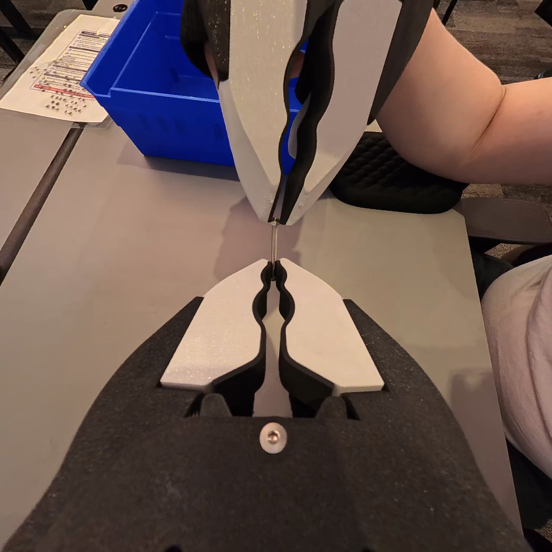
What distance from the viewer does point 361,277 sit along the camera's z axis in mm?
286

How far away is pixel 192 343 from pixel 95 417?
2.8 centimetres

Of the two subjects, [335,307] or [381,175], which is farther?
[381,175]

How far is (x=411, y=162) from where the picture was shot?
0.304m

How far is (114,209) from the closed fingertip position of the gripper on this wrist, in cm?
29.1

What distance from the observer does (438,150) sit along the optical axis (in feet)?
0.892

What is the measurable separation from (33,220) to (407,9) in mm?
437

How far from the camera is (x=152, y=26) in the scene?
334mm

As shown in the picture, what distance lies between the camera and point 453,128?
25.4 cm

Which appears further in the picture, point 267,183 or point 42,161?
point 42,161

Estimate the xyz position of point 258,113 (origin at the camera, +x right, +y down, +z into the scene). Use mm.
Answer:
(-7, -62, 89)

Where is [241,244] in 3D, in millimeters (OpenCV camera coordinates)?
(-45, -41, 300)

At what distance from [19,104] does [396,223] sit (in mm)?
629

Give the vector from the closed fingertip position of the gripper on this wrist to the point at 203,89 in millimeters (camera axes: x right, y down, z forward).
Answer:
(-122, -311, 252)

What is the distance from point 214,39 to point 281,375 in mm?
115

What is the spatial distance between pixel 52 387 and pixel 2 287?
144 millimetres

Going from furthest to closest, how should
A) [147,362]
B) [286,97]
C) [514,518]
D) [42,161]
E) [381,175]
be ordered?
[42,161] > [381,175] > [514,518] > [286,97] > [147,362]

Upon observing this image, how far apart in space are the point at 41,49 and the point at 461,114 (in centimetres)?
70.8

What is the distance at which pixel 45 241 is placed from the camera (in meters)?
0.299

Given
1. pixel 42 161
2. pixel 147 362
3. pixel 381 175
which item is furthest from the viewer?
pixel 42 161

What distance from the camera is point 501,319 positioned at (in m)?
0.334

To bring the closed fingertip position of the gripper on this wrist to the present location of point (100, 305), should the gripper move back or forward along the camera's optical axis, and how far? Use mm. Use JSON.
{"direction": "forward", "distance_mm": 127}

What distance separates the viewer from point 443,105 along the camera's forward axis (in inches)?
9.50

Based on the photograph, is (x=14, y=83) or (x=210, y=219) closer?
(x=210, y=219)

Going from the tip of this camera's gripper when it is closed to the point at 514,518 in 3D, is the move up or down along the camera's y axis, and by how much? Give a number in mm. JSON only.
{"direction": "down", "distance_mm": 225}

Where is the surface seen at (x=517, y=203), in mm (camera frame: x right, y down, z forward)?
(472, -141, 452)

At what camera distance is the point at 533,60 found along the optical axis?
155.2 cm
